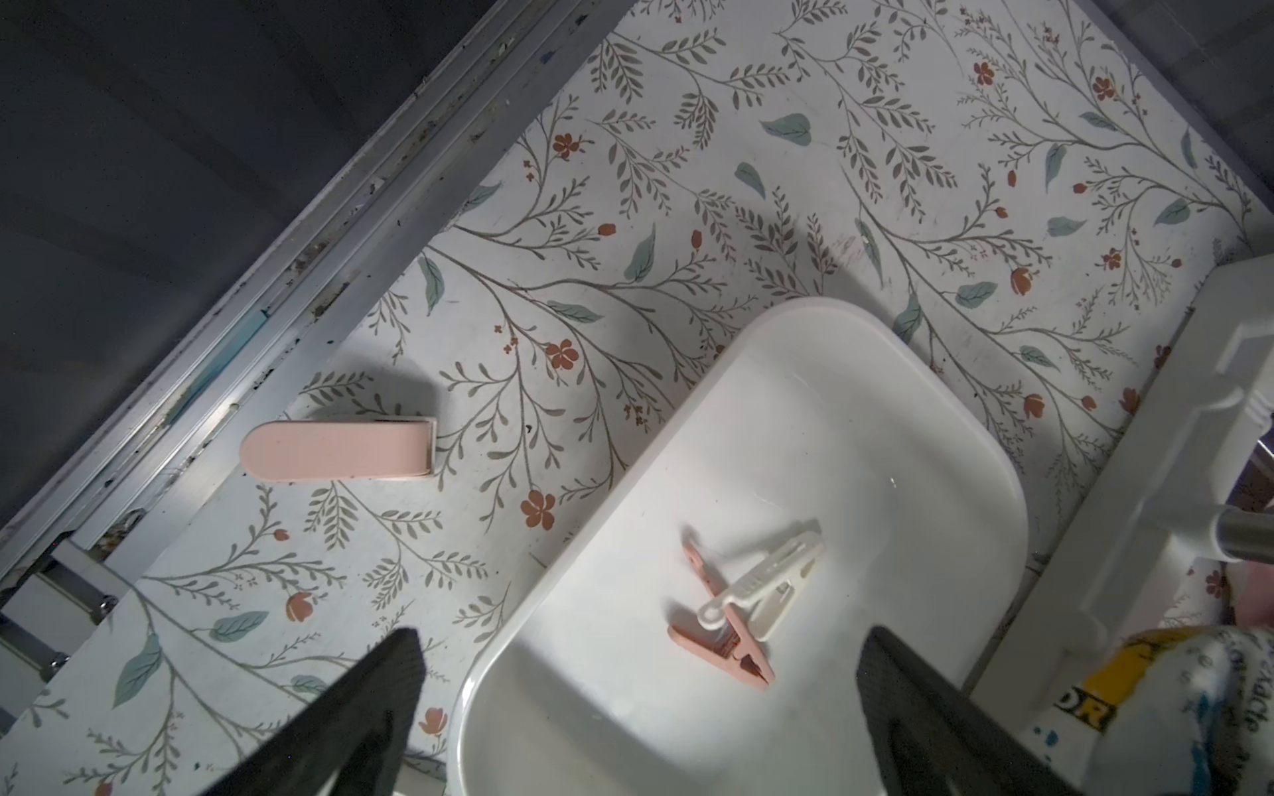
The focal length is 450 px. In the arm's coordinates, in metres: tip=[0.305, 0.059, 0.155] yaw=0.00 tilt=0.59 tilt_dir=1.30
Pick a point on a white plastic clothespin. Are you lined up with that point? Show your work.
White plastic clothespin: at (762, 586)
Spot straight below the gripper: (591, 532)
Gap right in the image ≈ 0.082 m
Gap up in the image ≈ -0.024 m
Image right, in the arm's axes = (cos(yaw), sin(yaw)) = (cos(0.00), sin(0.00)) = (1.000, 0.000)
Image up, in the arm's axes = (-sin(yaw), cos(yaw)) = (0.000, 1.000)
Move = gap right × image right + gap up × image up = 0.082 × (1.000, 0.000) + (-0.024) × (0.000, 1.000) = (0.082, -0.024) m
Goal = tip + move = (0.305, 0.059) + (0.082, -0.024) = (0.387, 0.035) m
Length of the move = √(0.082² + (-0.024)²) = 0.085 m
Lined up (within 0.02 m)? 0.085 ≥ 0.02, so no
